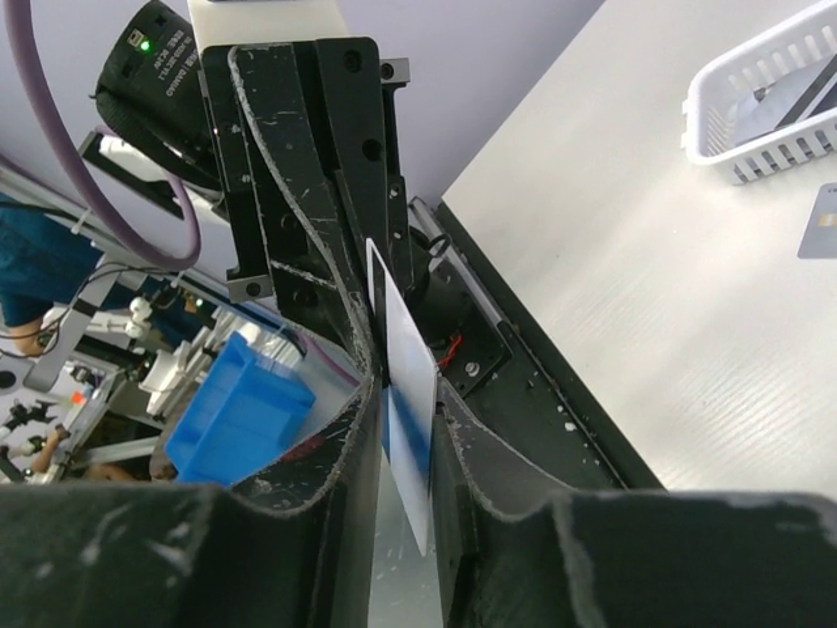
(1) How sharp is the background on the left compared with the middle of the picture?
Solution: Somewhat blurrier.
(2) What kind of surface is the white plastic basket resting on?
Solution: It is resting on a plain, light-coloured tabletop.
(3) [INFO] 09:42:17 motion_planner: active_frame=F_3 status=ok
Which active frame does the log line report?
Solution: The log line reports the active frame as F_3.
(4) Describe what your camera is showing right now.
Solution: Your gripper fingers are holding a thin, flat white and blue item in front of a black robot arm, with a pale table carrying a white basket and a grey card on the right, and a cluttered room with a blue bin on the left.
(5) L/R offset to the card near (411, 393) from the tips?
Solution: 0.2 centimetres right, roughly.
